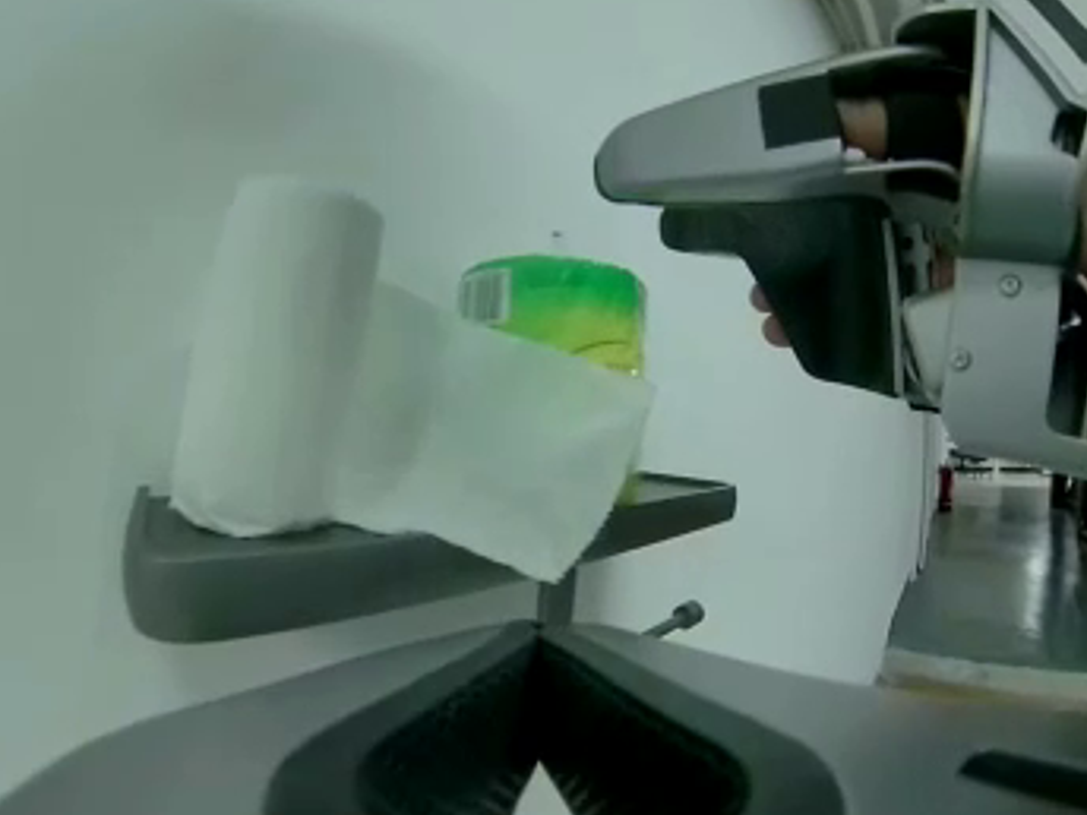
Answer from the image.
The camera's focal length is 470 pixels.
In the real world, how wide is the green wrapper?
Answer: It measures about 3.7cm.
I'd like to know the distance between the dark grey shelf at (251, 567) and the thin white old roll at (270, 361).
Answer: It comes to 5.5cm.
What's nearer the camera in this picture, the dark grey shelf or the small metal peg?
Answer: The dark grey shelf, I think.
